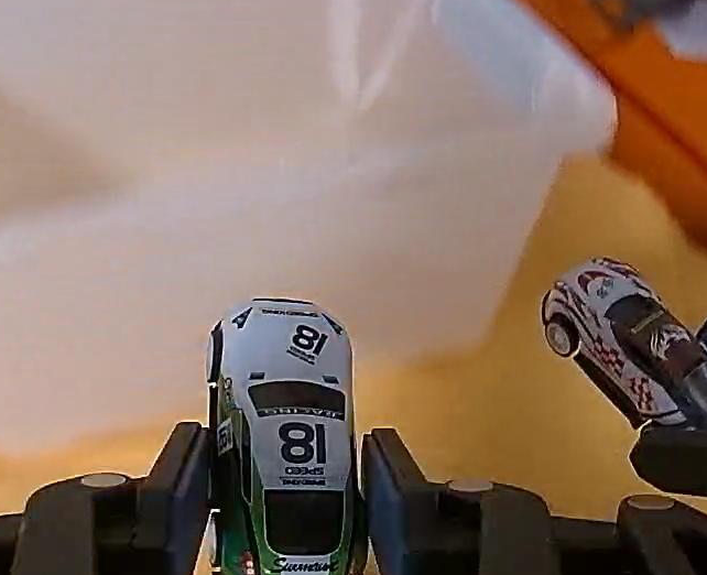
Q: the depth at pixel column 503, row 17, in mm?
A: about 341 millimetres
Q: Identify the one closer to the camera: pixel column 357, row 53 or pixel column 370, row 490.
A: pixel column 370, row 490
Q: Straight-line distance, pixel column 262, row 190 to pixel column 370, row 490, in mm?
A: about 131 millimetres
